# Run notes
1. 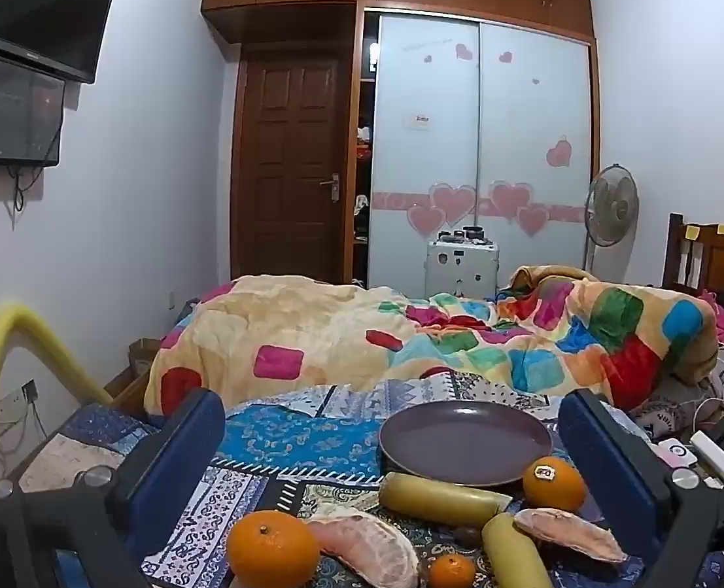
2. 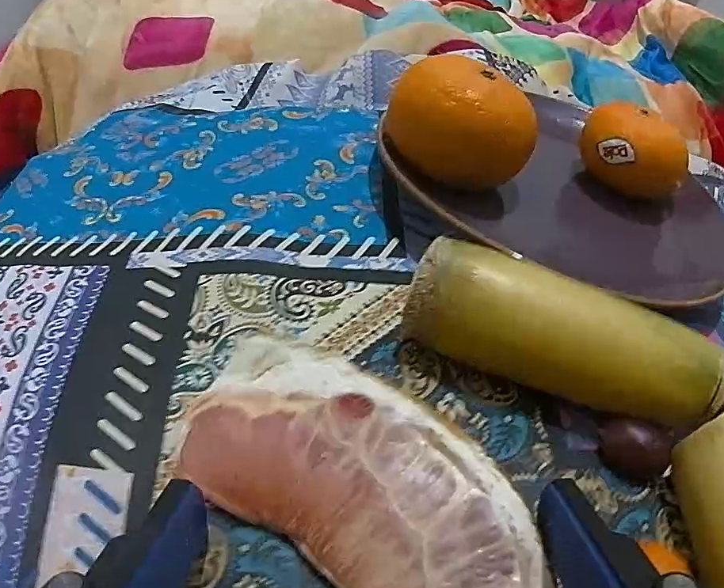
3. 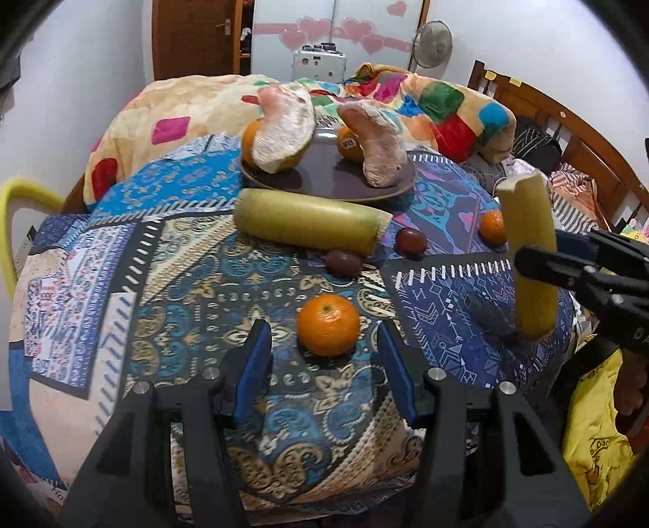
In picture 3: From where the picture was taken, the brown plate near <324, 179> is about 24 centimeters away.
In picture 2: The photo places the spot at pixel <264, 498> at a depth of 11 centimeters.
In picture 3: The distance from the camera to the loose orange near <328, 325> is 12 centimeters.
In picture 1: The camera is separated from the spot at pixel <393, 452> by 40 centimeters.
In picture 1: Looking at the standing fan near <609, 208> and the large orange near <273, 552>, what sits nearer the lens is the large orange.
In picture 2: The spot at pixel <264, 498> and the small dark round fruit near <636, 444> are 11 centimeters apart.
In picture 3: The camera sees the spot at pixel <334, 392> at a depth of 11 centimeters.
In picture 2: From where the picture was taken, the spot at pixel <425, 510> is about 10 centimeters away.
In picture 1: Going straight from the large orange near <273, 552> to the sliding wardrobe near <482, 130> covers 232 centimeters.
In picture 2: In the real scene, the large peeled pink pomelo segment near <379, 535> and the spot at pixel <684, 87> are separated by 71 centimeters, point to point.
